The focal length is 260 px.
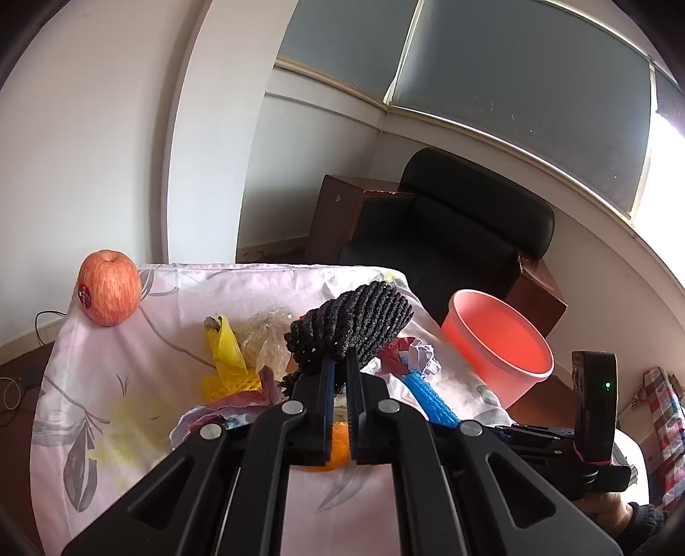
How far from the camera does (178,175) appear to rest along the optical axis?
60.1 cm

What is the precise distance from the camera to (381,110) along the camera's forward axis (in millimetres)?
1302

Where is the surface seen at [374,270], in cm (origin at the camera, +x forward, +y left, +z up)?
(44.1, -5.8, 3.4)

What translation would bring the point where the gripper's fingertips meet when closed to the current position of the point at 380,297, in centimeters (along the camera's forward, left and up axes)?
(2.4, -2.4, 3.0)

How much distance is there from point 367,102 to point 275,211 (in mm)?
810

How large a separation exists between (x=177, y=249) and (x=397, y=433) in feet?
2.894

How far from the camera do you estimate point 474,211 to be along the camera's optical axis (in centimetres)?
106.9

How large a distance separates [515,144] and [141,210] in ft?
5.432

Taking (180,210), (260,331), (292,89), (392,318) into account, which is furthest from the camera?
(292,89)

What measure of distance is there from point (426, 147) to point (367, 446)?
1465mm

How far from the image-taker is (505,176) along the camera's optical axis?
1.060m

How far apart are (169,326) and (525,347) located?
22.74 inches

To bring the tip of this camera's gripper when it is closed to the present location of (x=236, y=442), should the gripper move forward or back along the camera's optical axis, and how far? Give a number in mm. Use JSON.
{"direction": "back", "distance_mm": 63}

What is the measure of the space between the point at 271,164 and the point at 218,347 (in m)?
1.105

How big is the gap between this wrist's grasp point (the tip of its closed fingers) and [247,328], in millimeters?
133

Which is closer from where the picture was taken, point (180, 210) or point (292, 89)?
point (180, 210)

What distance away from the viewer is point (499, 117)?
97.5cm

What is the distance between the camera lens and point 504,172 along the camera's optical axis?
41.56 inches

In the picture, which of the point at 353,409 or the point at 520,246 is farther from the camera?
the point at 520,246

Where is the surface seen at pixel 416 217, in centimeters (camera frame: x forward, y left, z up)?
(116.8, -35.4, 34.0)

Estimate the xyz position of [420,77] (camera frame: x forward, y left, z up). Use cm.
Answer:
(114.9, -48.0, 128.8)

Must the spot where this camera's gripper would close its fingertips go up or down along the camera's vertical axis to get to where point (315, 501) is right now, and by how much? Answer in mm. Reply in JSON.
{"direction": "down", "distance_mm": 124}

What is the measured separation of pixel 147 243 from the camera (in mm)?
720

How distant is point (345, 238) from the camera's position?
916 mm

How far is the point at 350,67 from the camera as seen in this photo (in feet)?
3.207

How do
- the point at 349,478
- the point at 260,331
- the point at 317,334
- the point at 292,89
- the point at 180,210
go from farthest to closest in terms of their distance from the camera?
the point at 292,89 > the point at 180,210 > the point at 260,331 > the point at 349,478 > the point at 317,334

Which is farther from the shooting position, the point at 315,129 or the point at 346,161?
the point at 346,161
